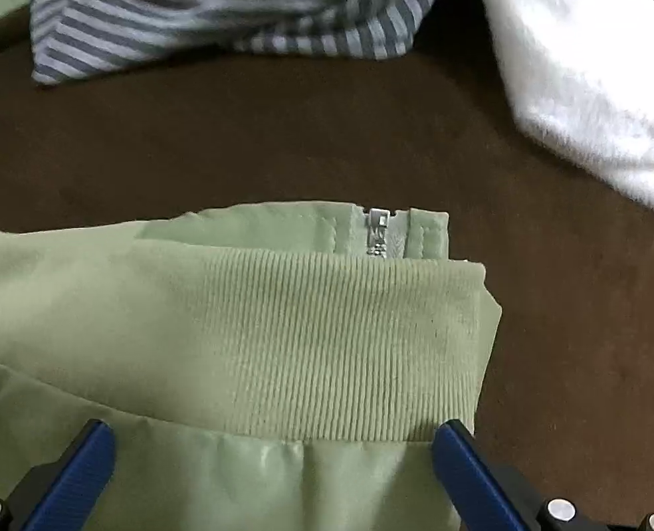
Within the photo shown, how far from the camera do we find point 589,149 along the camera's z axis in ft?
0.61

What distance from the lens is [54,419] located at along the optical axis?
129 millimetres

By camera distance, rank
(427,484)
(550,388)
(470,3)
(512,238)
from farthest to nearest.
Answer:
(470,3) > (512,238) > (550,388) > (427,484)

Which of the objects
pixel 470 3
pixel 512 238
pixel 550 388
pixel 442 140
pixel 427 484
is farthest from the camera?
pixel 470 3

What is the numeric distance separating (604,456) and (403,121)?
196 millimetres

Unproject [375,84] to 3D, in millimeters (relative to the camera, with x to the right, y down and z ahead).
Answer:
(33, -112, 236)

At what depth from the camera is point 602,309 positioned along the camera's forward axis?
0.16 metres

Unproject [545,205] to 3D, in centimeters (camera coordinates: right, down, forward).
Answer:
(11.5, -3.4, 19.1)

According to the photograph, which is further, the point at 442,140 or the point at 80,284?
the point at 442,140

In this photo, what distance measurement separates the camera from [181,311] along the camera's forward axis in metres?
0.15

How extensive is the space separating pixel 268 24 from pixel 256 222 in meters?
0.15

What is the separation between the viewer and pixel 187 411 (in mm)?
135

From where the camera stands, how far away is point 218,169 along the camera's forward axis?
0.676ft

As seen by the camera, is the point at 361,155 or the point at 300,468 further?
the point at 361,155

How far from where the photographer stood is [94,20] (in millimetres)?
253

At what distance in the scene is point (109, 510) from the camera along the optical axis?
0.373ft

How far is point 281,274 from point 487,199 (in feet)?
0.36

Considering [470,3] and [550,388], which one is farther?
[470,3]

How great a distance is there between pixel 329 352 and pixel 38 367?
4.86 inches

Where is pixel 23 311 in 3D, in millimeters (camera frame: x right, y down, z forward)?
(-134, 18, 144)

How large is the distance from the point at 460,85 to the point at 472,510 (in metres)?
0.24

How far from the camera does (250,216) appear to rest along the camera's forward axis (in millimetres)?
179

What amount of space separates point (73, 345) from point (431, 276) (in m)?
0.15
